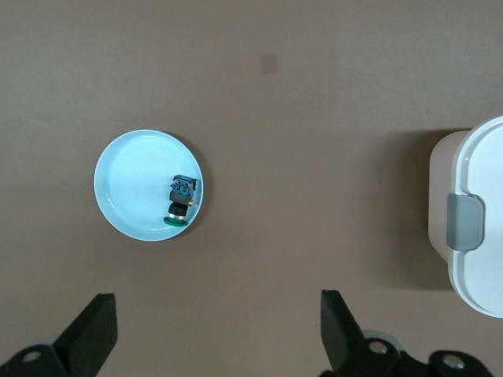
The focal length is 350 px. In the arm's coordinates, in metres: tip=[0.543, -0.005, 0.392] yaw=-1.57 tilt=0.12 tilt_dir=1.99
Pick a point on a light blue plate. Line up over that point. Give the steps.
Light blue plate: pixel (137, 167)
Where the gripper would land: (264, 171)
Error right in the picture ≈ -0.211 m
Error up in the picture ≈ 0.008 m
Picture right, in the arm's axes = (cos(yaw), sin(yaw)) = (cos(-1.57), sin(-1.57)) = (0.001, -1.000)
Picture up, in the arm's axes = (-sin(yaw), cos(yaw)) = (1.000, 0.001)
Move = error right * picture right + error up * picture up = -0.211 * (0.001, -1.000) + 0.008 * (1.000, 0.001) = (0.008, 0.211) m
New position = tip + move = (0.543, -0.005) + (0.008, 0.211) = (0.551, 0.206) m
Distance to move = sqrt(0.008^2 + 0.211^2) = 0.211 m
Lined up before moving (within 0.02 m)? 0.211 >= 0.02, so no
